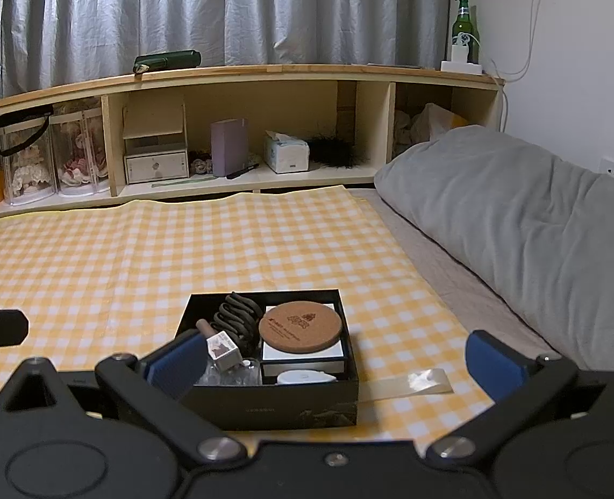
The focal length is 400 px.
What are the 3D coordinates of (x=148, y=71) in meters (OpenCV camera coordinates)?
(-0.368, -0.397, 0.794)

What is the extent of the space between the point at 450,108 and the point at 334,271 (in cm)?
84.4

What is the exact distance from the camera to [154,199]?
0.907 m

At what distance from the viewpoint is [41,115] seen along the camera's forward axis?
2.728 ft

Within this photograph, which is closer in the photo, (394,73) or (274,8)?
(394,73)

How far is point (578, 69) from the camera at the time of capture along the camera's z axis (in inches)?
27.07

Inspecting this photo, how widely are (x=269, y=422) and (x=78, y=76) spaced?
3.595 feet

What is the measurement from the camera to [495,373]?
10.4cm

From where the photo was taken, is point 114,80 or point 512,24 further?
point 512,24

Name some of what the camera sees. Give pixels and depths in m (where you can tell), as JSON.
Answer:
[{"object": "grey folded quilt", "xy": [573, 238], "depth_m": 0.522}, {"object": "clear flat strip", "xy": [412, 384]}, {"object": "yellow checked cloth", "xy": [116, 259], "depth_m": 0.677}, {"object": "small grey-white carton", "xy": [222, 349], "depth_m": 0.418}, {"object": "wooden shelf", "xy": [202, 130]}, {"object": "black open box", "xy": [272, 407], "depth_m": 0.365}]

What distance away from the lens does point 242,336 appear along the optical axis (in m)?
0.461

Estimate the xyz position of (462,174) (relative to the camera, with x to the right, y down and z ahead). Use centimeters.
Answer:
(31.4, -15.1, 75.5)

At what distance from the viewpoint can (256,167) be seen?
1055 millimetres

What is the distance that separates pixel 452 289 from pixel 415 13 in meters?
0.995

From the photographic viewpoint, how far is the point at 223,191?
0.932m

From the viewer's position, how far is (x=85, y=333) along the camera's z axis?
1.679ft

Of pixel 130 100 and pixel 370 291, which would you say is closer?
pixel 370 291

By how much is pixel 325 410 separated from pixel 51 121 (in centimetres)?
96.1
